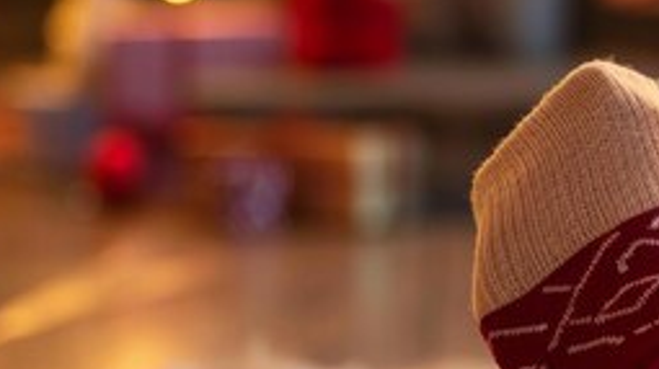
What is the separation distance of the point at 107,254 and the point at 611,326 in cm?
196

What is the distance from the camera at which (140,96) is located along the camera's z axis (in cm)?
382

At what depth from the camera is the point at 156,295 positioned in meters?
2.76

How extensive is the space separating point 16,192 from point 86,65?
0.28 metres

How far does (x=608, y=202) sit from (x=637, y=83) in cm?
8

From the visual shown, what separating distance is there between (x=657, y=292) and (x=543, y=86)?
7.10 ft

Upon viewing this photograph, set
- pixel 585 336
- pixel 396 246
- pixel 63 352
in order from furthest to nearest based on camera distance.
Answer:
1. pixel 396 246
2. pixel 63 352
3. pixel 585 336

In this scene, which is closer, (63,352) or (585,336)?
(585,336)

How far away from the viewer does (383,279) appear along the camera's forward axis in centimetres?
286

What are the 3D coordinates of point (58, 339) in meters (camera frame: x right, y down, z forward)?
(-0.29, 0.16, 2.49)

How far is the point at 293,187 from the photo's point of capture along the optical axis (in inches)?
134

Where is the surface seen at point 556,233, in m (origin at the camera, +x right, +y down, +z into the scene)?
(0.12, 0.03, 1.24)

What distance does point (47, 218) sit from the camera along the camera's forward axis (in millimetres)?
3472

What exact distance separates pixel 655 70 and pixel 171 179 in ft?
2.86

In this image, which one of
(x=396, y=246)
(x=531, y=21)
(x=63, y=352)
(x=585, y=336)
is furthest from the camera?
(x=531, y=21)

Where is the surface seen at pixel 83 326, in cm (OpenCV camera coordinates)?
(-27, 15, 256)

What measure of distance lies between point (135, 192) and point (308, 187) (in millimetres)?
312

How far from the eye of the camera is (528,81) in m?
3.37

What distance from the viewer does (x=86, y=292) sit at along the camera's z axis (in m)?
2.79

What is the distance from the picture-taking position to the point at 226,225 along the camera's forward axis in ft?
10.9

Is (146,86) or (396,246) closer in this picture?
(396,246)

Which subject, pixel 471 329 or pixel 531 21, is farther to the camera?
pixel 531 21

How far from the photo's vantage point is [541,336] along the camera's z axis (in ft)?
4.02
